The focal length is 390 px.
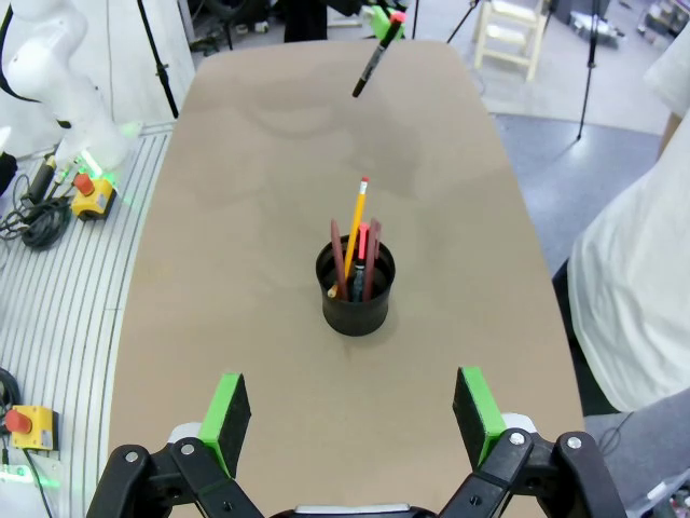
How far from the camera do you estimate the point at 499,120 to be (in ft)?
6.732

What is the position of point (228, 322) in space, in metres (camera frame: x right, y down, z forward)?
(-0.150, 0.065, 0.483)

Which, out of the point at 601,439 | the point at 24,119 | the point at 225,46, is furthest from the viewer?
the point at 225,46

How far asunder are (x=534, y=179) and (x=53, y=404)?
2108 millimetres

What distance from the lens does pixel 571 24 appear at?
2.677m

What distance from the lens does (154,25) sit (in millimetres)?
1392

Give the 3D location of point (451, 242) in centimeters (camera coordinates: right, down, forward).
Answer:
(14.8, -4.1, 53.4)

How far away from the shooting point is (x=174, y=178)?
1.997ft

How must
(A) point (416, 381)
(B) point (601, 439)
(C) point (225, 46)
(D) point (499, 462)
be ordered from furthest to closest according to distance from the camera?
1. (C) point (225, 46)
2. (B) point (601, 439)
3. (A) point (416, 381)
4. (D) point (499, 462)

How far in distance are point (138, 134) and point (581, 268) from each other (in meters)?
1.026

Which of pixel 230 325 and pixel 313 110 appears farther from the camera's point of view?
pixel 313 110

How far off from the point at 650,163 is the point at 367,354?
2547 mm

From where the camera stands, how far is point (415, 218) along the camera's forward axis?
0.556 meters

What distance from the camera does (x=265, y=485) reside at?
38.6 centimetres

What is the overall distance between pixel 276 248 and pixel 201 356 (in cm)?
17.8

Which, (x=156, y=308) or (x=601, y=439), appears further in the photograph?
(x=601, y=439)

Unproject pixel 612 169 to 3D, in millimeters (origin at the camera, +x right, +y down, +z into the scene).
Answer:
(1566, -594, 1869)

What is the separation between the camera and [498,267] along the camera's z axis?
1.684ft

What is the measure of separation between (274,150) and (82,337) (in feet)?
1.622

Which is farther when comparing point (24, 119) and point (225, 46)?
point (225, 46)

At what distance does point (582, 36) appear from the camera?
8.880 ft

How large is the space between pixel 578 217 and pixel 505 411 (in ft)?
5.520

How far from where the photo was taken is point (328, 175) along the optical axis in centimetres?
59.9
